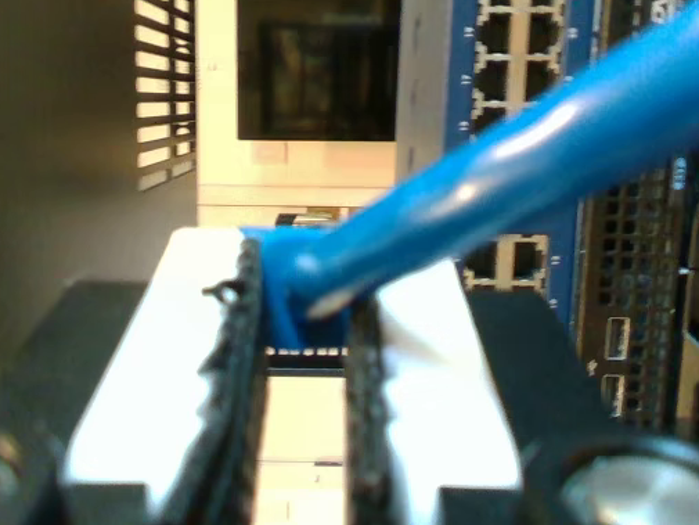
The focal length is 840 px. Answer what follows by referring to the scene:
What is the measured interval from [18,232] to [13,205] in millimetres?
11

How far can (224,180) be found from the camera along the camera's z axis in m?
2.874

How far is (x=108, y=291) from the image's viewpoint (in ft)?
0.304

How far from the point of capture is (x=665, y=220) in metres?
0.270

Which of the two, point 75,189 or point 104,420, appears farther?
point 75,189

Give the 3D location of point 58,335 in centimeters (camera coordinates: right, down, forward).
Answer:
(-2.9, 0.7, 8.3)

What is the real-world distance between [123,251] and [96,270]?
47 millimetres

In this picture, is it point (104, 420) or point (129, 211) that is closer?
point (104, 420)

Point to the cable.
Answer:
[541, 133]

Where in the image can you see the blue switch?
(508,90)

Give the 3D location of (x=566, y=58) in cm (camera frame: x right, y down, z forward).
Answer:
(6.7, -6.3, 26.2)

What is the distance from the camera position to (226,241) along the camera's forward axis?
10.6 centimetres

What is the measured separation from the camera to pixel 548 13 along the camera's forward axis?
0.262 meters

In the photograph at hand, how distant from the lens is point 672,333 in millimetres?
277

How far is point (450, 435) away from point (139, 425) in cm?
2.6

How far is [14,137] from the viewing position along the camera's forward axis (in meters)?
0.313

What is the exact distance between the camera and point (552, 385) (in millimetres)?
78

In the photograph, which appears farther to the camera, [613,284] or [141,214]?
[141,214]
